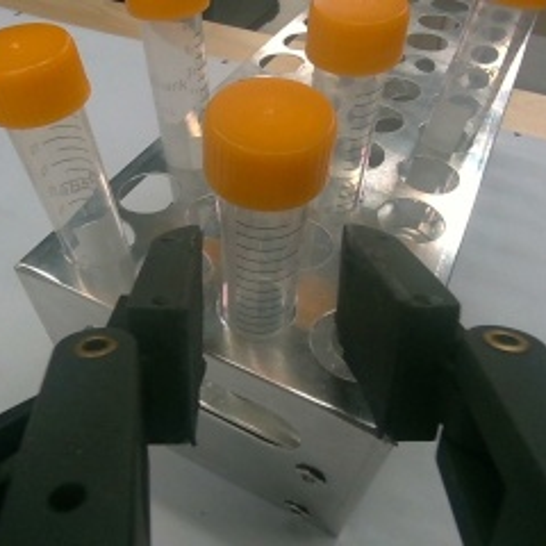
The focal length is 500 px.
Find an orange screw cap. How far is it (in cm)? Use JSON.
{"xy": [356, 28], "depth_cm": 9.7}
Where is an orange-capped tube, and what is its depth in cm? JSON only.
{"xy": [271, 123], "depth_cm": 6.6}
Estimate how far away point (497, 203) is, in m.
0.255
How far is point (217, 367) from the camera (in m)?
0.111
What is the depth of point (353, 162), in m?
0.126
